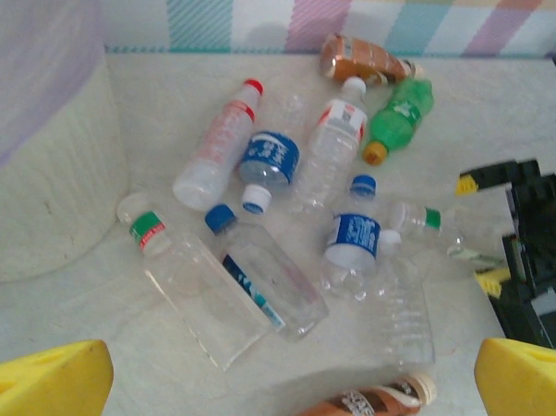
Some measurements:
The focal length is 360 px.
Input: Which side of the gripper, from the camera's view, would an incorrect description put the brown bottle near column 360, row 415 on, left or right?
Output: left
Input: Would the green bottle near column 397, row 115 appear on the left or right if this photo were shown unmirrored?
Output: right
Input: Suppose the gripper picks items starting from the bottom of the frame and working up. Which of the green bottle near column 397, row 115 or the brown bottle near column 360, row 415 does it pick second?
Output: the green bottle
